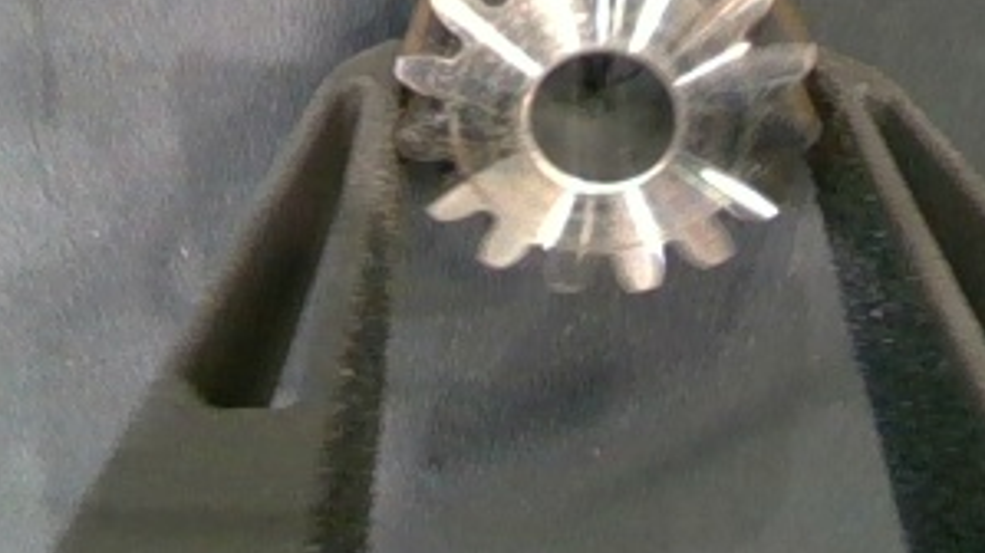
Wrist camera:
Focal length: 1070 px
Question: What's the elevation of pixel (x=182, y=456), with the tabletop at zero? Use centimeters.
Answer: approximately 6.9 cm

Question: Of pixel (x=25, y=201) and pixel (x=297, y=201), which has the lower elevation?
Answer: pixel (x=25, y=201)

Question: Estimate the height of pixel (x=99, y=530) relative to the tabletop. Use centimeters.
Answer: approximately 7.4 cm

